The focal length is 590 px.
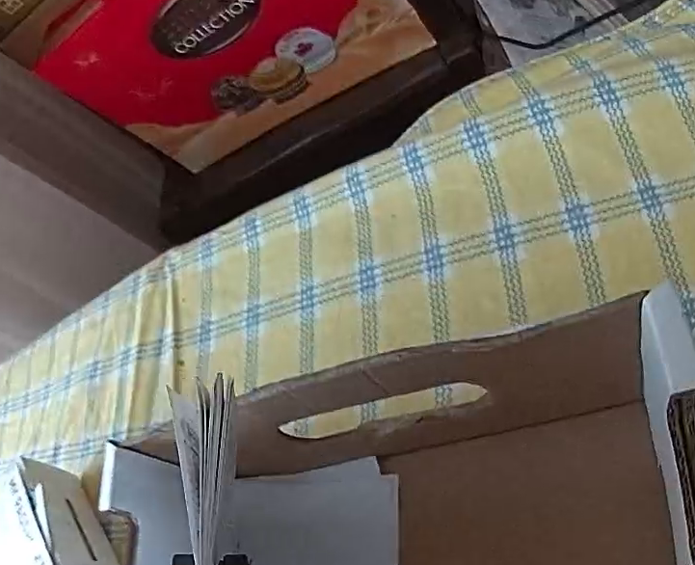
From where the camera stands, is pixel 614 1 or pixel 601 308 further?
pixel 614 1

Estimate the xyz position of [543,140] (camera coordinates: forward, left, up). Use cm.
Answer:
(22.5, -7.9, 5.9)

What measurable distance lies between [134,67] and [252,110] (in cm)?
13.2

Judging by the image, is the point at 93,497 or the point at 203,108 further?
the point at 203,108

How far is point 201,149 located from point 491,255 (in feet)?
1.652

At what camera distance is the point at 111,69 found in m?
0.534

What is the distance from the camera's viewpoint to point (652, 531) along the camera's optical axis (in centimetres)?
14.3

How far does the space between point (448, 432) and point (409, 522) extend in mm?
32

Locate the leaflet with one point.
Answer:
(210, 472)

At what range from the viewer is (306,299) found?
0.838 ft

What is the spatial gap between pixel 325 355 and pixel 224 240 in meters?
0.094

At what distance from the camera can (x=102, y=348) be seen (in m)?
0.319

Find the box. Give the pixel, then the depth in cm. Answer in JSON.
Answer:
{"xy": [692, 530], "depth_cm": 10.1}

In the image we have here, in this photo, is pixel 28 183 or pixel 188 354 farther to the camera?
pixel 28 183

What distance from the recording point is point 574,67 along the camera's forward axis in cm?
25.4

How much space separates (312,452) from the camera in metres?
0.194

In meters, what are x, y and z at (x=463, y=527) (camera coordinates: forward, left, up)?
(0.172, -0.039, -0.073)

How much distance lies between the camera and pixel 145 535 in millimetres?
178

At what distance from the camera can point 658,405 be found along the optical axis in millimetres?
126
